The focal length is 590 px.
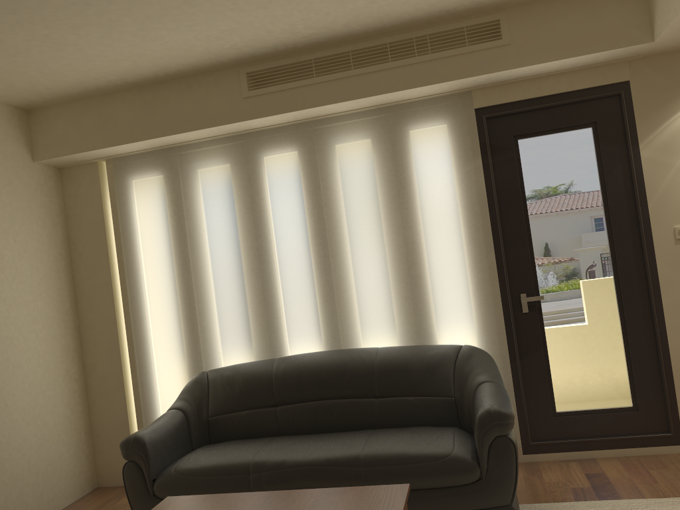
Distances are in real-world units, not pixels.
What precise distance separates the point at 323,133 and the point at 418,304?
4.67 ft

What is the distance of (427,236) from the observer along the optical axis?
4.16 m

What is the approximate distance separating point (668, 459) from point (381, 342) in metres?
1.98

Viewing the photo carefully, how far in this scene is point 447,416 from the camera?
369cm

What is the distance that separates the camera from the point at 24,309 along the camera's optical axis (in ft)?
13.9

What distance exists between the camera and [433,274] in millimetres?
4153

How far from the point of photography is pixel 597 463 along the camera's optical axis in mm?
3850

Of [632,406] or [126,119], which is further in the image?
[126,119]

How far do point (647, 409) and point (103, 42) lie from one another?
164 inches

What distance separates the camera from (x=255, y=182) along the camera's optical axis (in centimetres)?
443

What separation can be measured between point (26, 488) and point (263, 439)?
1733 millimetres

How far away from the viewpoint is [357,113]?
4.27 meters

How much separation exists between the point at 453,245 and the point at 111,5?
101 inches

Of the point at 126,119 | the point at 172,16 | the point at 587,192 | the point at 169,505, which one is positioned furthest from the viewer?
the point at 126,119

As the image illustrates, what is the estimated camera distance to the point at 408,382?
3.77m

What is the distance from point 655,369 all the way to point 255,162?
3.12 m

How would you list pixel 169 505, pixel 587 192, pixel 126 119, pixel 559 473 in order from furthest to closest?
pixel 126 119
pixel 587 192
pixel 559 473
pixel 169 505

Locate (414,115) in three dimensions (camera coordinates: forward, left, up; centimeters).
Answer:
(418, -53, 99)

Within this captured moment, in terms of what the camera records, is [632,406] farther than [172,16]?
Yes

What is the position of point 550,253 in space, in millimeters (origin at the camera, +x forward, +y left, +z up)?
(4057, -1452, 11)

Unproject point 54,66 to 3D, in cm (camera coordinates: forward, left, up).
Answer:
(376, 183, 121)

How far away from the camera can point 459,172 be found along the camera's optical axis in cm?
411

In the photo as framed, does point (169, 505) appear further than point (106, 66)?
No
